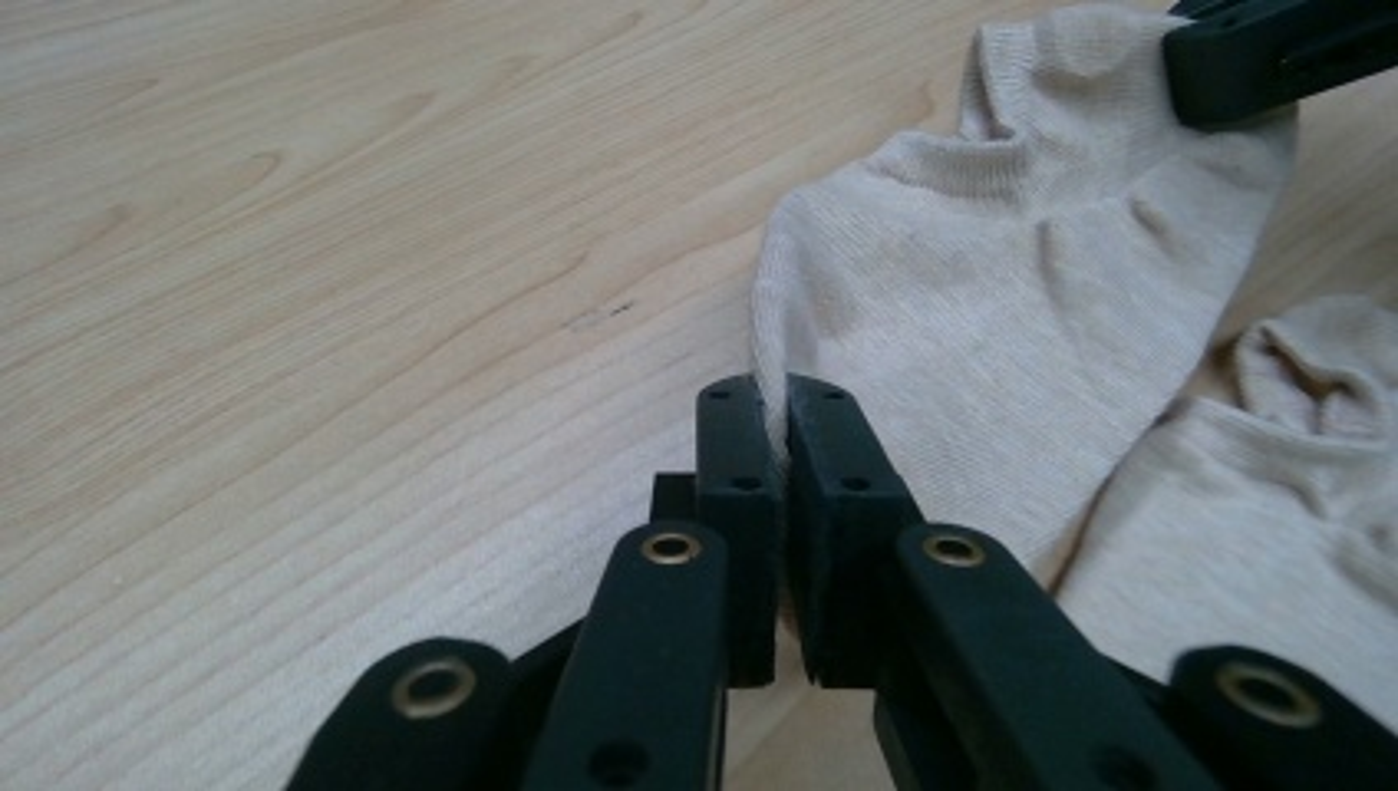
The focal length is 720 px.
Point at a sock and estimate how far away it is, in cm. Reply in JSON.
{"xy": [1003, 271], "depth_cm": 16.1}
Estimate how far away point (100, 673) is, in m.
0.129
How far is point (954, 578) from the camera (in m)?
0.068
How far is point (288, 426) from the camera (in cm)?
16.0
